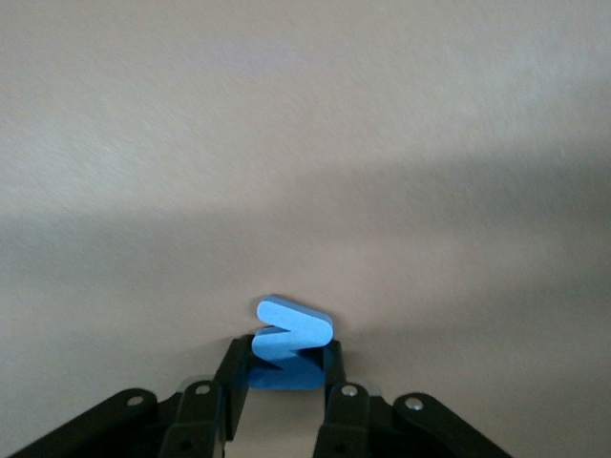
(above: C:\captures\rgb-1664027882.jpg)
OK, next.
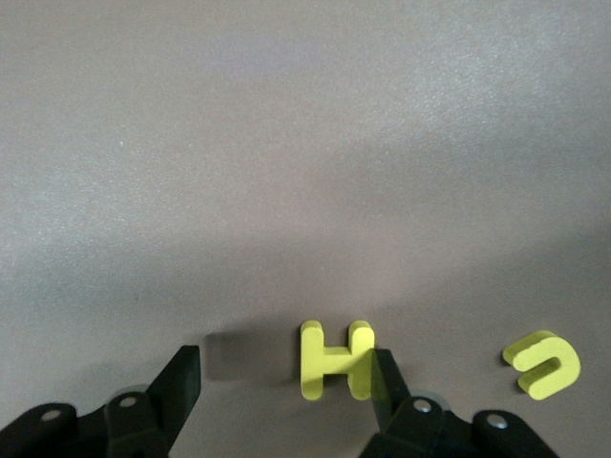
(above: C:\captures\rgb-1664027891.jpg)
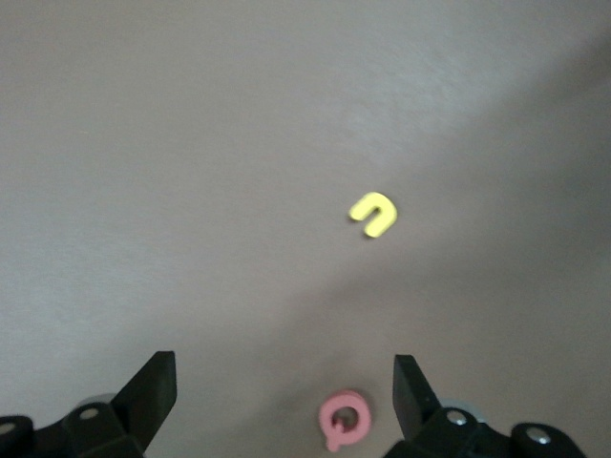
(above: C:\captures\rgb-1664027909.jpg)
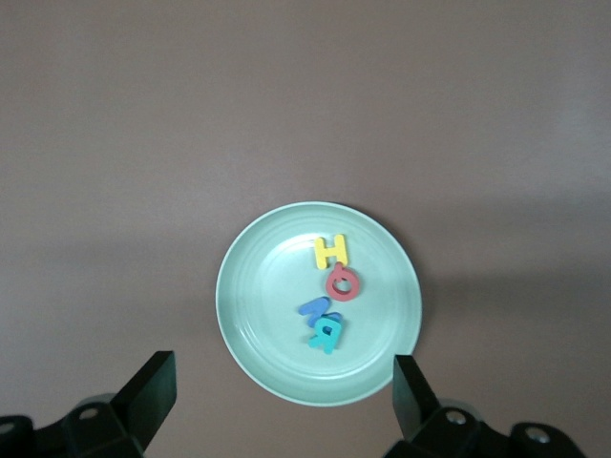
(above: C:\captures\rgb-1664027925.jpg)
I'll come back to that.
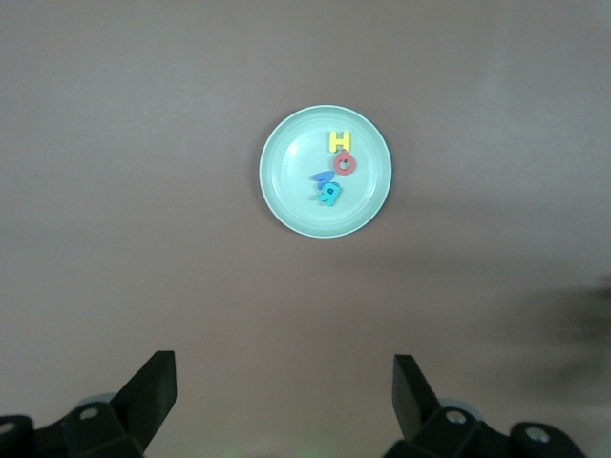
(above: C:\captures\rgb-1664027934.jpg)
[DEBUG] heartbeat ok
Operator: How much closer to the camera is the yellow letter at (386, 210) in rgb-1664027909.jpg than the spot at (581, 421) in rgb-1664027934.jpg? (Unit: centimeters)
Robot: 45.8
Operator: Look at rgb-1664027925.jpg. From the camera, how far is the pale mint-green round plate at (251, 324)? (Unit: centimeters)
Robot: 38.4
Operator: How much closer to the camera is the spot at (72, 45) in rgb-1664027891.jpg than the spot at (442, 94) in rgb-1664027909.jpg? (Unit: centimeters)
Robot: 9.8
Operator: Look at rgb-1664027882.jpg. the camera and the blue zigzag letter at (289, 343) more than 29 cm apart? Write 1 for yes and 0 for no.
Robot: 0
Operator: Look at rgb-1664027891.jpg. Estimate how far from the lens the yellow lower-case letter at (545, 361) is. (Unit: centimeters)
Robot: 15.5
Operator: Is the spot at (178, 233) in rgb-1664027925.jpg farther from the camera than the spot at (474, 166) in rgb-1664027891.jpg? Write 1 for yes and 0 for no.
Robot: 1
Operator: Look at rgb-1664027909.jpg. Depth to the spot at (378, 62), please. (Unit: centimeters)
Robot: 23.8
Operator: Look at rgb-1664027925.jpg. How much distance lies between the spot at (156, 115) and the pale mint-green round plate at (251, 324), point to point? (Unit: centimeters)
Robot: 24.6
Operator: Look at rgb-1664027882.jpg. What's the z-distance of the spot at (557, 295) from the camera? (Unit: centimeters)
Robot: 15.4
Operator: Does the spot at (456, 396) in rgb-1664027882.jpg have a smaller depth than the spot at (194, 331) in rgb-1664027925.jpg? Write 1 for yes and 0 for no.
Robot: 1
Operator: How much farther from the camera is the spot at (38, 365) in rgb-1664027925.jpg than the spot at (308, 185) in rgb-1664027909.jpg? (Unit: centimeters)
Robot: 20.9
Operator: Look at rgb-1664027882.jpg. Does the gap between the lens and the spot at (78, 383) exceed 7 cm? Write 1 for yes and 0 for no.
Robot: 1
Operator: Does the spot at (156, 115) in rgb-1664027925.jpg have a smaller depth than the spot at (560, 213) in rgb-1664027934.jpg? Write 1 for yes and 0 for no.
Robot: 1
